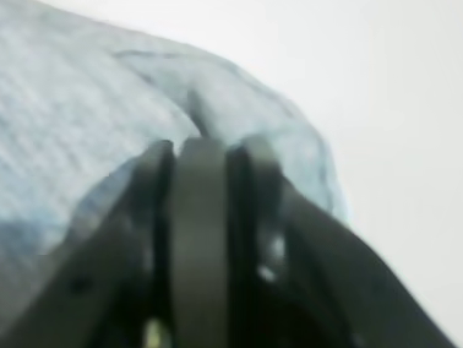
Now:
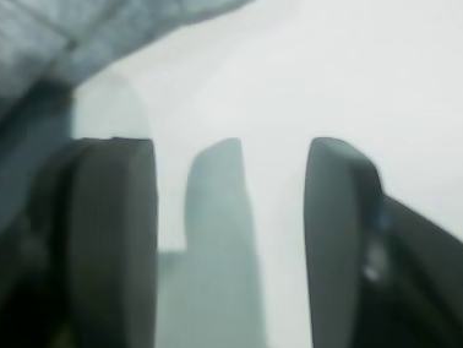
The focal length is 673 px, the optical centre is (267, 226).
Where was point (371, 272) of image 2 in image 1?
on the gripper
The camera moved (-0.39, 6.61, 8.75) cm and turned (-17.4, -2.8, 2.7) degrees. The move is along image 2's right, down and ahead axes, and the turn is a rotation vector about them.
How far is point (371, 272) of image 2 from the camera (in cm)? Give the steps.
Match in image 1: it moves with the camera, so can't triangulate
Depth by eye ≈ 8.2 cm
